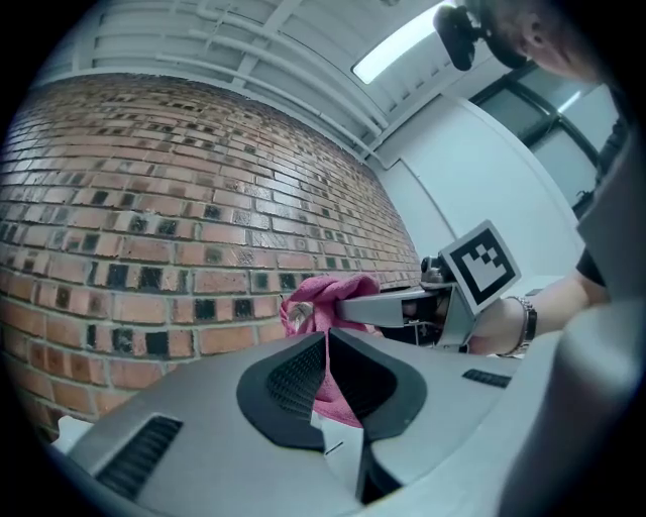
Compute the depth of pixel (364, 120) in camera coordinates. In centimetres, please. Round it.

I'd say 126 centimetres.

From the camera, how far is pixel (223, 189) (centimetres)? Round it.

Roughly 38 centimetres from the viewpoint.

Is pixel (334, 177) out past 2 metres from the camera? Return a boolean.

False

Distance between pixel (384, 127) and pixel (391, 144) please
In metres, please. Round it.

Around 0.24 metres, point to point.

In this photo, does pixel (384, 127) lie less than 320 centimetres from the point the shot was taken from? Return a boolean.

True

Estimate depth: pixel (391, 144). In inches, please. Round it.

About 61 inches.

